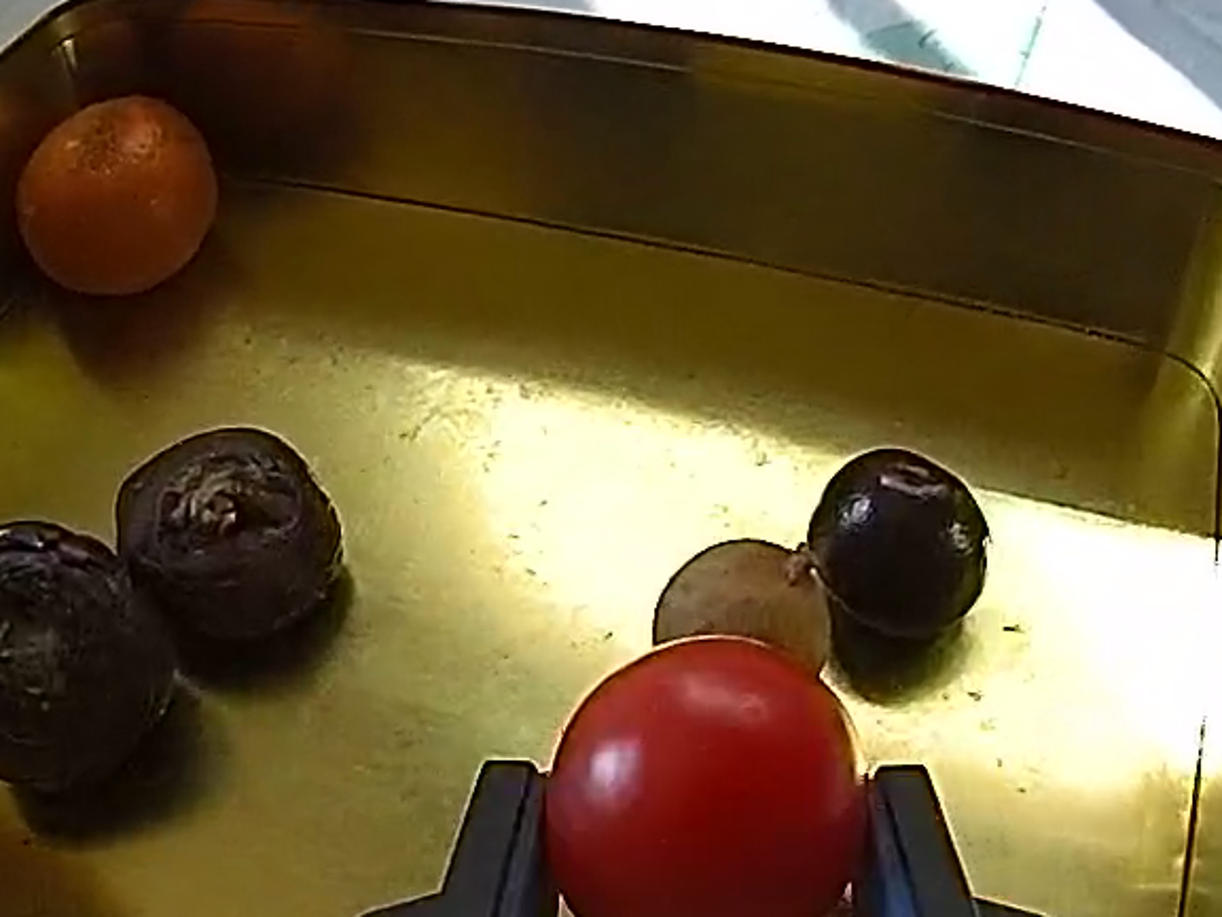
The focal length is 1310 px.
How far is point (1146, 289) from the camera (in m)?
0.220
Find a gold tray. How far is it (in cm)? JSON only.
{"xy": [572, 299], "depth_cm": 24.1}
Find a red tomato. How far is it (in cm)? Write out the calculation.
Location: (702, 805)
Edges: (547, 845), (858, 771)
Apparent size = sqrt((858 - 547)^2 + (845 - 771)^2) = 320 px
True size: about 2.7 cm
Distance = focal length * true size / apparent size = 1310 * 2.7 / 320 = 11.1 cm
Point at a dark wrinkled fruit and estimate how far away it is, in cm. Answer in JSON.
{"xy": [54, 661], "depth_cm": 16.4}
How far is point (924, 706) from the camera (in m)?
0.187
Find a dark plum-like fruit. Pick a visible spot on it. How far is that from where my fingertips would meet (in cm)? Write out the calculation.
Where the fingertips would meet: at (713, 832), depth: about 12.9 cm
Dark plum-like fruit: at (901, 536), depth: about 18.1 cm
Ahead = object depth - fingertip depth = 18.1 - 12.9 = 5.2 cm
Right of the fingertips: about 2.7 cm
Down from the fingertips: about -2.8 cm
Distance = sqrt(ahead^2 + right^2 + down^2) = sqrt(5.2^2 + 2.7^2 + (-2.8)^2) = 6.5 cm
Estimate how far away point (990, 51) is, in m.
0.297
